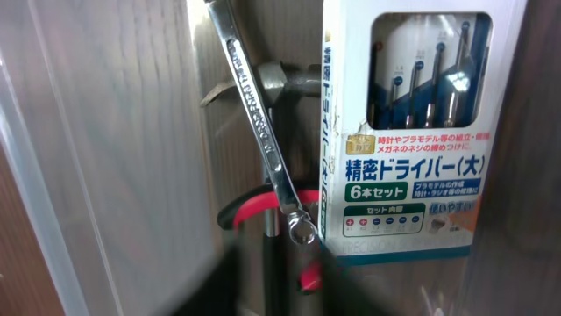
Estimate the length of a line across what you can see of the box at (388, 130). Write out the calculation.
True size ≈ 7.6 cm
Edge pixels: (321, 129), (495, 134)
Size in pixels = sqrt((495 - 321)^2 + (134 - 129)^2) = 174 px
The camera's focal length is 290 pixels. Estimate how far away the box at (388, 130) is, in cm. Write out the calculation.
Distance from the camera = focal length * true size / size in pixels = 290 * 7.6 / 174 = 12.7 cm
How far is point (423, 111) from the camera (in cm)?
12.1
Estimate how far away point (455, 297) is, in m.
0.187
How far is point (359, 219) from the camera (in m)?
0.134
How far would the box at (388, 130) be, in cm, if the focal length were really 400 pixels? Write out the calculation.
Distance from the camera = focal length * true size / size in pixels = 400 * 7.6 / 174 = 17.5 cm
